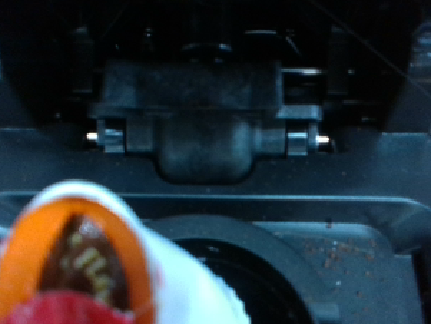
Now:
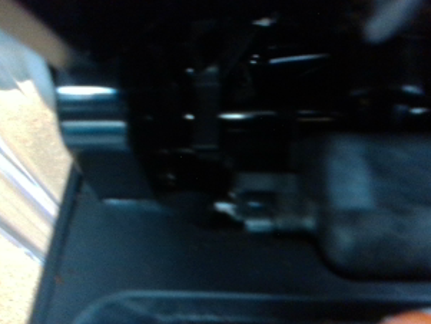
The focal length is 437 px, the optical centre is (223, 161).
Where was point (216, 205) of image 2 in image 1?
[88, 135]
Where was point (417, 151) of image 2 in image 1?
[168, 72]
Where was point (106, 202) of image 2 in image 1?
[1, 130]
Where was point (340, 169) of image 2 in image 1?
[114, 82]
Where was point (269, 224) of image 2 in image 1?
[122, 146]
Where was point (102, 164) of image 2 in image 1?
out of view
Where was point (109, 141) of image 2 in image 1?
out of view
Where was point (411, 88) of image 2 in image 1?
[223, 45]
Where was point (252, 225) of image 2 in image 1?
[109, 147]
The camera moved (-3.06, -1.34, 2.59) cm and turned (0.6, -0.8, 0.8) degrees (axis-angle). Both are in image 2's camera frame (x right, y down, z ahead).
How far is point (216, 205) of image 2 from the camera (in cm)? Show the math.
Same point in image 1: (88, 135)
Lens distortion: small
Corrected for the turn = (88, 135) rotated by (-0.6, 0.8, -0.8) degrees = (94, 142)
Parallax in x = 94 - 216 = -122 px
Pixels from centre = 94 - 223 = -129 px
Depth = (focal length * move right - pixels from centre * move ahead) / parallax = (437 * (-3.06) - (-129) * 2.59) / (-122) = (-1337.22 - (-334.11)) / (-122) = -1003.11 / (-122) = 8.2 cm
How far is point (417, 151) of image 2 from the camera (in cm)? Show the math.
Same point in image 1: (168, 72)
Lens distortion: small
Corrected for the turn = (168, 72) rotated by (-0.6, 0.8, -0.8) degrees = (173, 78)
Parallax in x = 173 - 417 = -244 px
Pixels from centre = 173 - 223 = -50 px
Depth = (focal length * move right - pixels from centre * move ahead) / parallax = (437 * (-3.06) - (-50) * 2.59) / (-244) = (-1337.22 - (-129.5)) / (-244) = -1207.72 / (-244) = 4.9 cm
